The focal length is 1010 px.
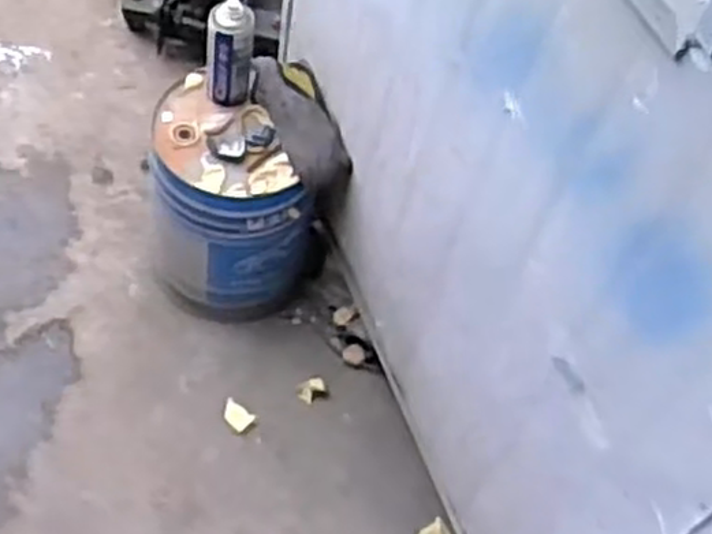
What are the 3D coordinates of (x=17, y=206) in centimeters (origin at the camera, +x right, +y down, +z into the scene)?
(-65.5, -11.6, 187.5)

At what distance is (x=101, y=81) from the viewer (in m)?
2.190

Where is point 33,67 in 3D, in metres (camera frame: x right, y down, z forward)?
(-0.683, -0.421, 2.043)

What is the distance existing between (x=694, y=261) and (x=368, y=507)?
96.0 cm

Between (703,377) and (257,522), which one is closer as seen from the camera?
(703,377)

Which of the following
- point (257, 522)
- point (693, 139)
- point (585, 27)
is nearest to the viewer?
point (693, 139)

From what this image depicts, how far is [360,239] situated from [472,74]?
508mm

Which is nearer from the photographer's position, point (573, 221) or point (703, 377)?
point (703, 377)

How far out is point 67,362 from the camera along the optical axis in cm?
171.2

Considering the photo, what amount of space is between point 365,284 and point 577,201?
0.663m

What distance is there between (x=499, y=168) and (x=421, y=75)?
0.196m

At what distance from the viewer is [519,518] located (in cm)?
133.0

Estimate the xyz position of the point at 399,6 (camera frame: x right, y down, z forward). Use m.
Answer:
(0.050, -0.327, 1.257)

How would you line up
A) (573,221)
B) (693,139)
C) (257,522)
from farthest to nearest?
(257,522)
(573,221)
(693,139)

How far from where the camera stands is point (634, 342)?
38.69 inches

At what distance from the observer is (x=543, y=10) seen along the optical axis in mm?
966

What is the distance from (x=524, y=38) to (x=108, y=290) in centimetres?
101.7

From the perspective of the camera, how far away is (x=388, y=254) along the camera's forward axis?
4.954ft

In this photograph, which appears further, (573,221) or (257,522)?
(257,522)

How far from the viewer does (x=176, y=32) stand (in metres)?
2.166

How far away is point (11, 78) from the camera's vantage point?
2.025m

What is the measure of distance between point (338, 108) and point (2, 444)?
0.753 m

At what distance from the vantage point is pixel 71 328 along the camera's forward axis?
1.749 metres
